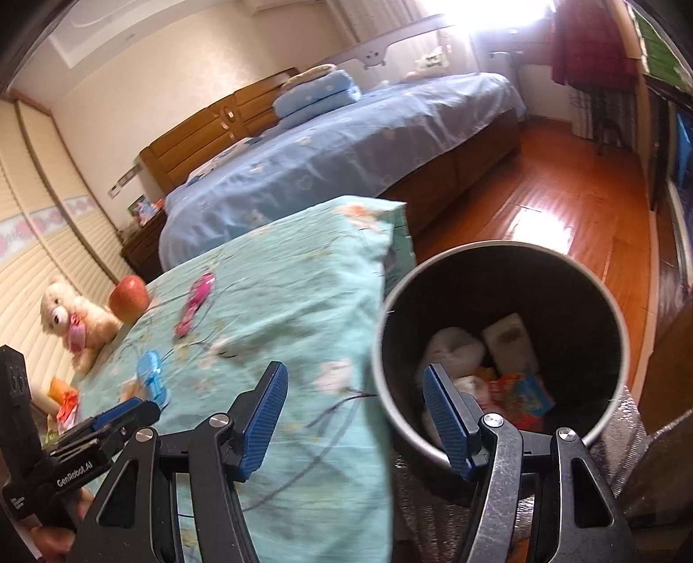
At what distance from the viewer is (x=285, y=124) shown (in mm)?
1596

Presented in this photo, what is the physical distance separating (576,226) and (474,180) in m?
0.499

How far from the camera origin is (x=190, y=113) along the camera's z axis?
188.8 centimetres

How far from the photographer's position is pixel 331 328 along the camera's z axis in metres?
0.203

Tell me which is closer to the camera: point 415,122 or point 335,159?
point 335,159

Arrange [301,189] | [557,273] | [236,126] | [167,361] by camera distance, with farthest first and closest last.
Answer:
[236,126] → [301,189] → [167,361] → [557,273]

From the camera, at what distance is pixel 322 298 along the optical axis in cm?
23.3

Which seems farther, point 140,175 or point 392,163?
point 140,175

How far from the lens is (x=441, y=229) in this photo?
1.014m

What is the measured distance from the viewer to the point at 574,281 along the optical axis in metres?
0.178

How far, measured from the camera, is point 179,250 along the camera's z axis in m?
0.535

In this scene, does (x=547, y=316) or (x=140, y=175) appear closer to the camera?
(x=547, y=316)

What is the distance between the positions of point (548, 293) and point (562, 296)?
0.056ft

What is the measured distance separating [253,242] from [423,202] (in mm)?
704

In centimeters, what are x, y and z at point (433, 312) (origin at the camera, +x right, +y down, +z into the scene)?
(8.4, 2.9, 25.4)

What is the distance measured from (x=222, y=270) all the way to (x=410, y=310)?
0.275 metres

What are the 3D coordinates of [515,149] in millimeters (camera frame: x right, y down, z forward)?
(989, -800, 1254)

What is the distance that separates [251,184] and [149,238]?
6.058 feet

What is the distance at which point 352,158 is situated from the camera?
670 millimetres

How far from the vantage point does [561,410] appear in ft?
0.557

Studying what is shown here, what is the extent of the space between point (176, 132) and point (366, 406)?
2688 mm

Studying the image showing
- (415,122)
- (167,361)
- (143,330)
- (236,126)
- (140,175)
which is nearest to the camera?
(167,361)

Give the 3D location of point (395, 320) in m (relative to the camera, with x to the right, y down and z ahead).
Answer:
(0.040, 0.032, 0.221)
